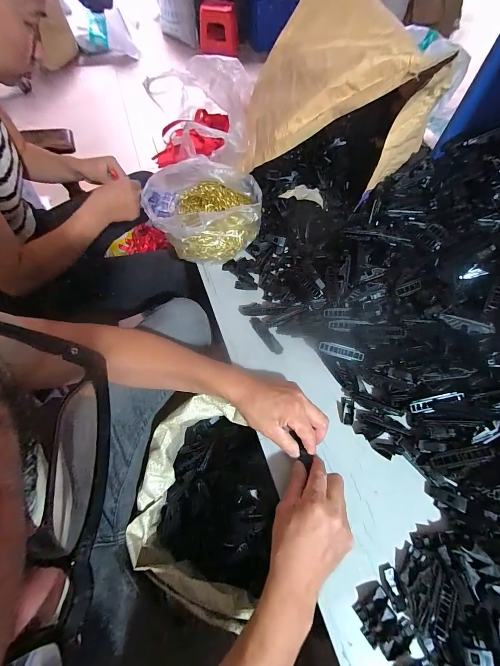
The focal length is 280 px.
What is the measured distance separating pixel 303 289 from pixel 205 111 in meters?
0.58

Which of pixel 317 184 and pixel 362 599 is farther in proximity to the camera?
pixel 317 184

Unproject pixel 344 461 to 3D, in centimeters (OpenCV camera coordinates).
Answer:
(13.9, 18.8, 40.5)

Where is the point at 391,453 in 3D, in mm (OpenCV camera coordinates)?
(206, 174, 398)

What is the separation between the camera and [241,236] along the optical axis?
56.4cm

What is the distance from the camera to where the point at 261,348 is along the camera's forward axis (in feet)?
1.59

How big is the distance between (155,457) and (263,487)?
0.20 metres

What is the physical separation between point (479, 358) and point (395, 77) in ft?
1.44

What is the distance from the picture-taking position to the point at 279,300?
0.53 m

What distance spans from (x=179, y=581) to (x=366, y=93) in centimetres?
80.8

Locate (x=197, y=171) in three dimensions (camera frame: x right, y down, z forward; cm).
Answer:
(-10.0, -31.3, 55.9)

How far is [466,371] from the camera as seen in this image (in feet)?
1.28

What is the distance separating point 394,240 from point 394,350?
19.7 centimetres

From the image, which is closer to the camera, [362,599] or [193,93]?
[362,599]

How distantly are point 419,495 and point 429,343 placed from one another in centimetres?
21.9

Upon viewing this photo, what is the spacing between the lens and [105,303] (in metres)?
0.71

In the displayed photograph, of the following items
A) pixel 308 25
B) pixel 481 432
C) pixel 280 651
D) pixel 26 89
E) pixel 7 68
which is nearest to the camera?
pixel 280 651

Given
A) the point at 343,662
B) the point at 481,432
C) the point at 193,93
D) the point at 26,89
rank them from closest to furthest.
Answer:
the point at 343,662 < the point at 481,432 < the point at 193,93 < the point at 26,89

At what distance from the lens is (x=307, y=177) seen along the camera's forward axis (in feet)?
2.00

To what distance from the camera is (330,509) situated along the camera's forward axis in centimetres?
31.1

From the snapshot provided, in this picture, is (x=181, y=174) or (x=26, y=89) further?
(x=26, y=89)

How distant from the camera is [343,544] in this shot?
309mm

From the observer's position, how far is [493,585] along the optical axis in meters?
0.31
